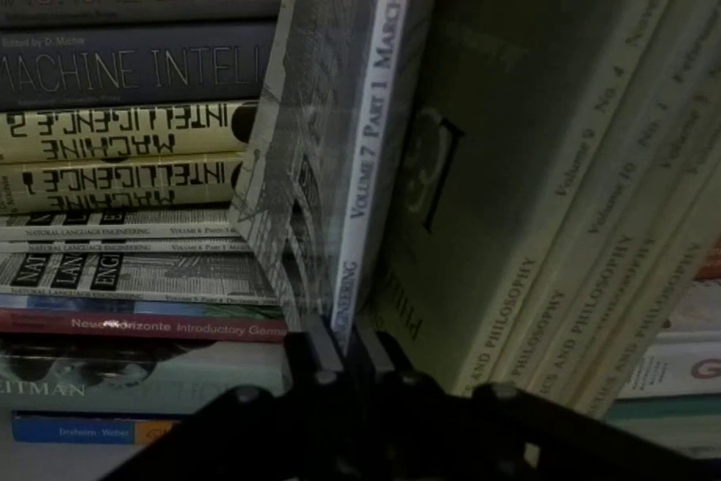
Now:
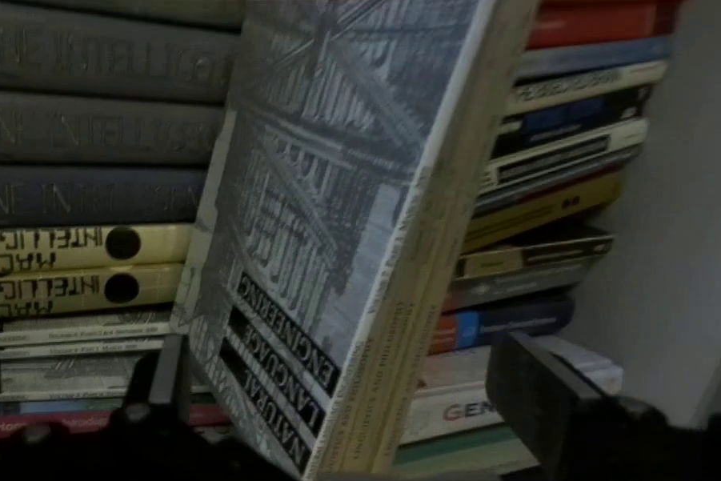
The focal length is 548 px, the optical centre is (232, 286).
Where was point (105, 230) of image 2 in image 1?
[230, 106]
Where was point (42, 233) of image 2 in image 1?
[159, 111]
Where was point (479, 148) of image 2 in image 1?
out of view
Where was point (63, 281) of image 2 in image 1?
[184, 168]
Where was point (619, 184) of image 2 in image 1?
out of view
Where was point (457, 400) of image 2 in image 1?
[719, 353]
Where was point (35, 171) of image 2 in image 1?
[144, 33]
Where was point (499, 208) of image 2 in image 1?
out of view
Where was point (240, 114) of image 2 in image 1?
out of view
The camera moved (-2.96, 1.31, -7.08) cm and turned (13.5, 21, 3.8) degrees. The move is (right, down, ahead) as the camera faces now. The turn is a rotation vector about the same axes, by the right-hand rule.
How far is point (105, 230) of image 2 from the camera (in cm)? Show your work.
In image 1: (230, 106)
Lens distortion: small
With the camera's turn undone = (230, 106) rotated by (-13.5, -21, -3.8) degrees = (16, 242)
Shift in x = 16 - 105 = -89 px
Pixels from centre = 16 - 232 = -216 px
Depth = (focal length × move right - pixels from centre × move ahead) / shift = (548 × (-2.96) - (-216) × (-7.08)) / (-89) = (-1622.08 - 1529.28) / (-89) = -3151.36 / (-89) = 35.4 cm
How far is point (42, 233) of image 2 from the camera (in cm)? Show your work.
In image 1: (159, 111)
Lens distortion: small
With the camera's turn undone = (159, 111) rotated by (-13.5, -21, -3.8) degrees = (-67, 246)
Shift in x = -67 - 42 = -109 px
Pixels from centre = -67 - 232 = -299 px
Depth = (focal length × move right - pixels from centre × move ahead) / shift = (548 × (-2.96) - (-299) × (-7.08)) / (-109) = (-1622.08 - 2116.92) / (-109) = -3739 / (-109) = 34.3 cm
